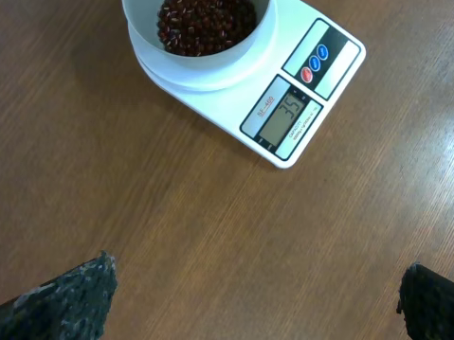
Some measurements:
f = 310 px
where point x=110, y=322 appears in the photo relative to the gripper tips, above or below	below
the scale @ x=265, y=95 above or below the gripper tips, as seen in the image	above
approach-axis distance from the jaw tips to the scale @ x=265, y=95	22.7 cm
